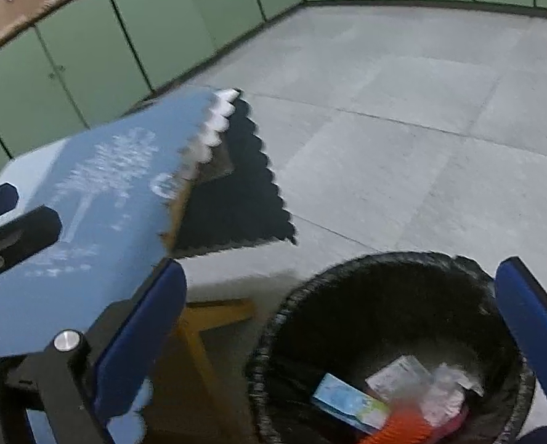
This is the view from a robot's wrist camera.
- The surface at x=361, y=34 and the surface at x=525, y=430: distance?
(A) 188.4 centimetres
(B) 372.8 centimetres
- (A) 188.4 centimetres
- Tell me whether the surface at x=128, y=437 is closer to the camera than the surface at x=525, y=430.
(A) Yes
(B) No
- (A) Yes
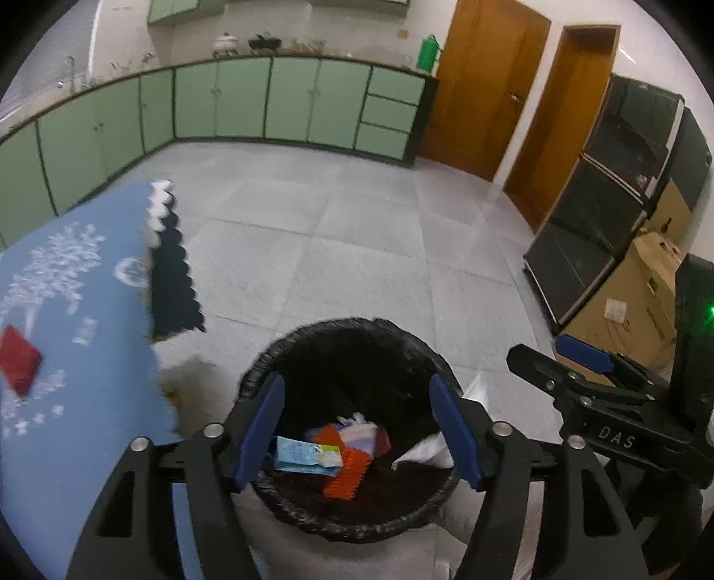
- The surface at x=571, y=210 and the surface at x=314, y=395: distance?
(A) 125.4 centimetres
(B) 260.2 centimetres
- (A) 125.4 centimetres
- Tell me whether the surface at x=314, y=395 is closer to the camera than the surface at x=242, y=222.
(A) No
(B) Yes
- (B) Yes
